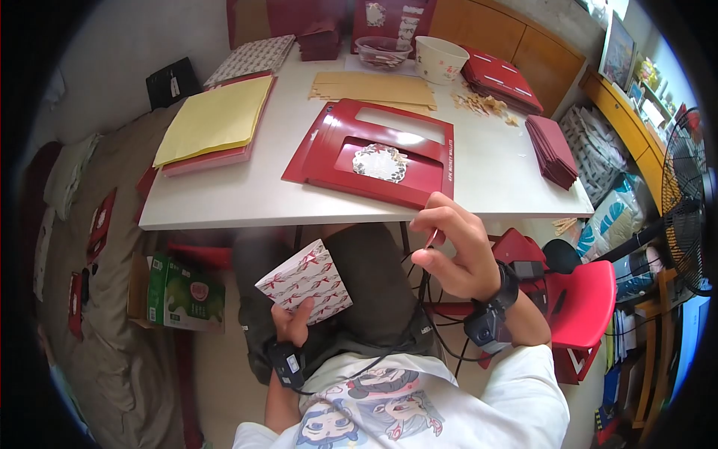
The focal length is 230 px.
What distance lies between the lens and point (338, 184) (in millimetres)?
290

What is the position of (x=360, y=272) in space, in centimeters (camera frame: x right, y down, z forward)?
(-1.2, 7.1, 35.4)

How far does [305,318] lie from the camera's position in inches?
10.82

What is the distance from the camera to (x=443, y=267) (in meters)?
0.162

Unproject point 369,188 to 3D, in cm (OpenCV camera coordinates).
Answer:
(0.2, -4.8, 28.7)

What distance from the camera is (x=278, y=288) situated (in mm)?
229

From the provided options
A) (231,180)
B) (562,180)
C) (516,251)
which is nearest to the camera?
(231,180)

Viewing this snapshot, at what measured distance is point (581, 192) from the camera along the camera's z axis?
1.161ft

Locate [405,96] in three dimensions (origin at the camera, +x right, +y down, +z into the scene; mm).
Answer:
(76, -262, 405)

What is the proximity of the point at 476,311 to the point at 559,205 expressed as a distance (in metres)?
0.318

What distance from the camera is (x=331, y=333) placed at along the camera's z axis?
1.283ft

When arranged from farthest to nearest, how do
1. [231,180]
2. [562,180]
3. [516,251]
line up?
[516,251]
[562,180]
[231,180]

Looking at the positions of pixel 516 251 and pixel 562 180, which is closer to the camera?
pixel 562 180

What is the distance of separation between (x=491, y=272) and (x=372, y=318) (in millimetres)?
222

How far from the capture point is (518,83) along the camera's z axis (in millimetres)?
447

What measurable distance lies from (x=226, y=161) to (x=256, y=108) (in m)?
0.105

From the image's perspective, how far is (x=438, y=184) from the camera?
29.4cm

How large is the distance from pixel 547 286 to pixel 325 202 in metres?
0.680

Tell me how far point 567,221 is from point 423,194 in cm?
122.9

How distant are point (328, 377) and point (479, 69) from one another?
2.473ft

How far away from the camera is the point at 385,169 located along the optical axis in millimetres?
292
